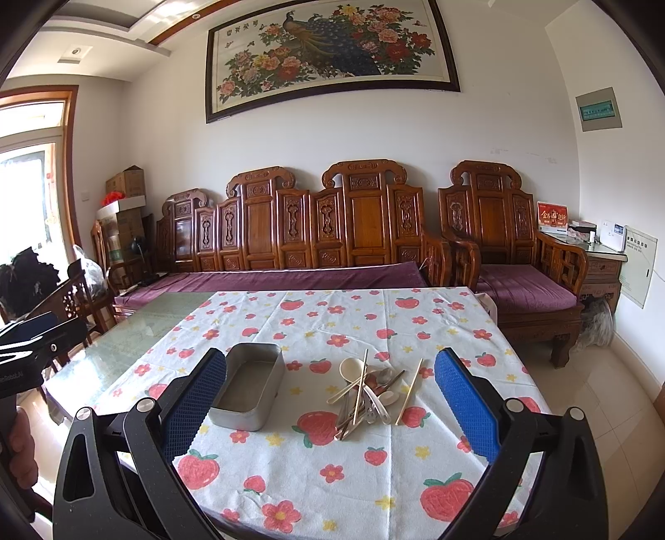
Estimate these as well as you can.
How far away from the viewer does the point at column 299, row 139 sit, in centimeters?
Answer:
approx. 148.2 cm
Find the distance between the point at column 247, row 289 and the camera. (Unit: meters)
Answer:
approx. 1.336 m
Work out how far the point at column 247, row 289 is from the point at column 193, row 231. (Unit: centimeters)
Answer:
approx. 85.3 cm
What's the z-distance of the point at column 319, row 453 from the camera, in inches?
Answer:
approx. 13.2 in
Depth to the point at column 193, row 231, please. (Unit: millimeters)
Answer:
approx. 1753 mm
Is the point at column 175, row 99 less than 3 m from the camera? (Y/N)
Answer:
Y
